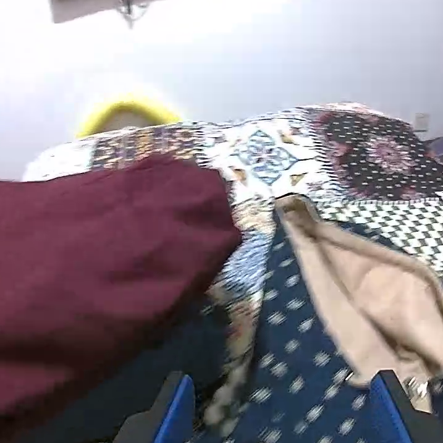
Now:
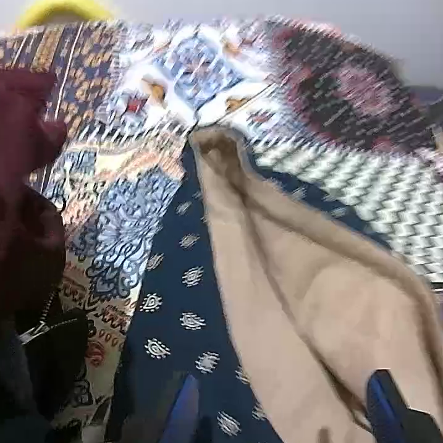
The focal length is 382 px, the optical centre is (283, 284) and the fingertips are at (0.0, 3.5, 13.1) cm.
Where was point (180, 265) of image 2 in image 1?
[283, 276]
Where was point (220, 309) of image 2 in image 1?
[309, 298]
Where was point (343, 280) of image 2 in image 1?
[382, 275]
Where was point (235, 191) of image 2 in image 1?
[307, 235]
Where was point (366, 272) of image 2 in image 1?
[396, 270]
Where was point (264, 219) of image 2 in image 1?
[329, 245]
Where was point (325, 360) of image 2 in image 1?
[375, 320]
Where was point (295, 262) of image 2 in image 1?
[351, 268]
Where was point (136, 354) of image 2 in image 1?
[264, 323]
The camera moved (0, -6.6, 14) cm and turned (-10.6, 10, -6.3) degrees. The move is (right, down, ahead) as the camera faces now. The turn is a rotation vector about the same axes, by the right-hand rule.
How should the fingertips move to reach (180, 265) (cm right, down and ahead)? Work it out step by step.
Same point in image 1: (283, 276)
Lens distortion: small
Corrected for the turn = (283, 276) rotated by (10.6, -10, 6.3) degrees = (220, 200)
Disparity in y = 200 - 265 = -65 px
Pixels from centre = 200 - 284 = -84 px
Depth = (focal length * move down - pixels from centre * move ahead) / disparity = (382 * (-6.6) - (-84) * 14) / (-65) = (-2521.2 - (-1176)) / (-65) = -1345.2 / (-65) = 20.7 cm
Right of the camera ≈ -5.7 cm
Down from the camera ≈ -1.1 cm
From the fingertips = (right, down, depth) - fingertips = (-5.7, -1.1, 20.7) - (0.0, 3.5, 13.1) = (-5.7, -4.6, 7.6) cm
Between the fingers? no
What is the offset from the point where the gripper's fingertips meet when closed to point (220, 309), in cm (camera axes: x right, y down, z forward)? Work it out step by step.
Same point in image 1: (309, 298)
Lens distortion: small
Corrected for the turn = (309, 298) rotated by (10.6, -10, 6.3) degrees = (244, 226)
Disparity in y = 226 - 309 = -83 px
Pixels from centre = 226 - 284 = -58 px
Depth = (focal length * move down - pixels from centre * move ahead) / disparity = (382 * (-6.6) - (-58) * 14) / (-83) = (-2521.2 - (-812)) / (-83) = -1709.2 / (-83) = 20.6 cm
Right of the camera = (x - centre x) * depth / focal length = (220 - 283) * 20.6 / 382 = -3.4 cm
Down from the camera = (y - centre y) * depth / focal length = (309 - 284) * 20.6 / 382 = 1.3 cm
From the fingertips = (right, down, depth) - fingertips = (-3.4, 1.3, 20.6) - (0.0, 3.5, 13.1) = (-3.4, -2.2, 7.5) cm
Between the fingers? no
